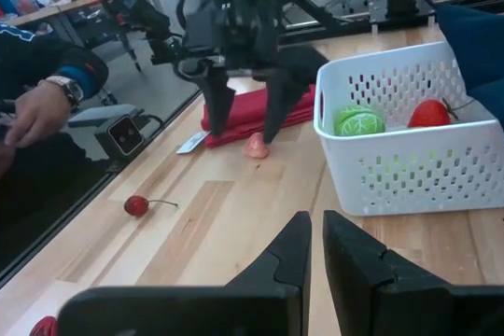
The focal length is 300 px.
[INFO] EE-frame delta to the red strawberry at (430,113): right 13.1 cm, then up 0.3 cm, then forward 20.3 cm
